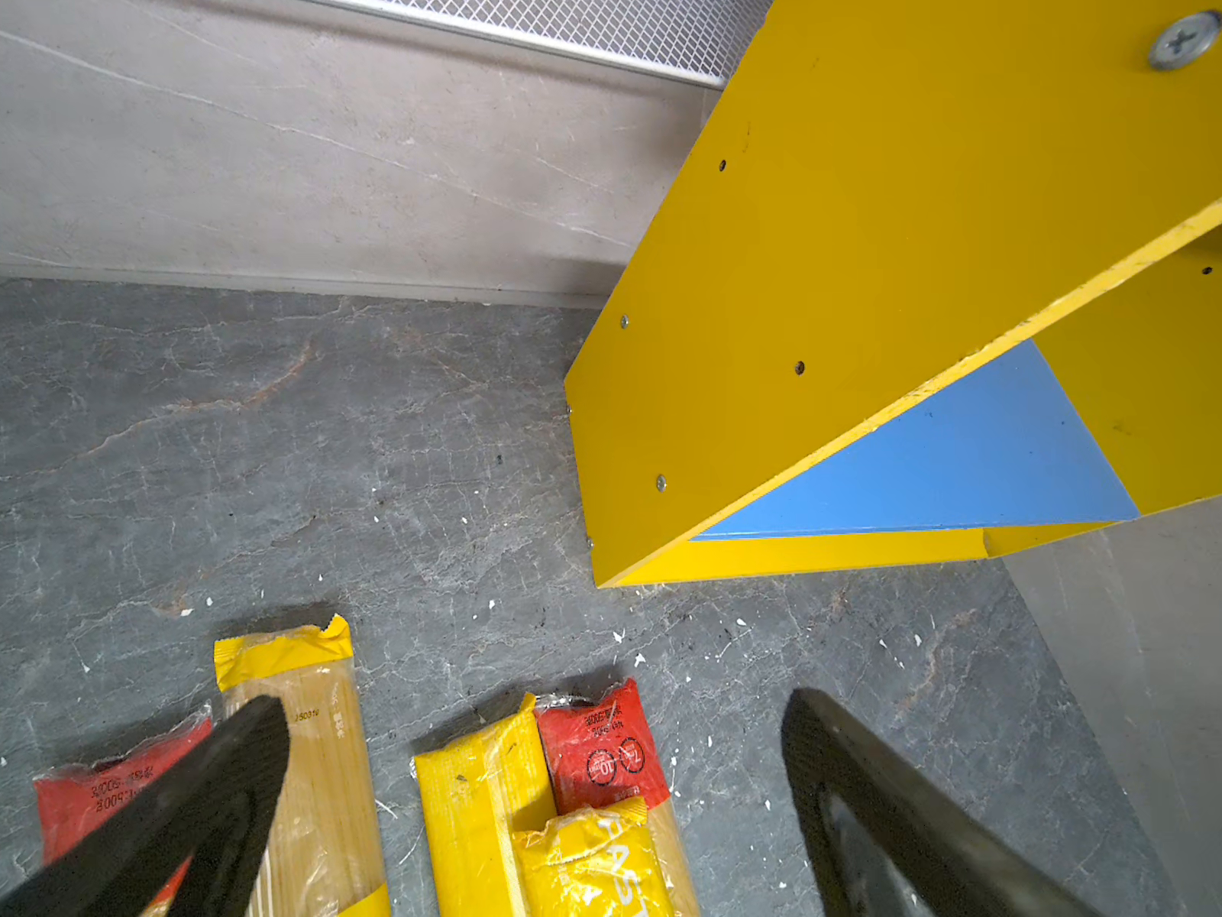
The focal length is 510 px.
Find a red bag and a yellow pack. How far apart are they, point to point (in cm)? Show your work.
Red bag: at (83, 794), depth ≈ 28.3 cm
Yellow pack: at (587, 864), depth ≈ 31.4 cm
Difference in the image plane ≈ 28.7 cm
Depth difference = 31.4 − 28.3 = 3.1 cm
Straight-line distance = √(difference in the image plane² + depth difference²) = √(28.7² + 3.1²) = 28.9 cm
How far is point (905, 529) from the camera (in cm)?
39.1
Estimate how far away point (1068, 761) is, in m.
0.509
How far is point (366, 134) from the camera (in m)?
0.408
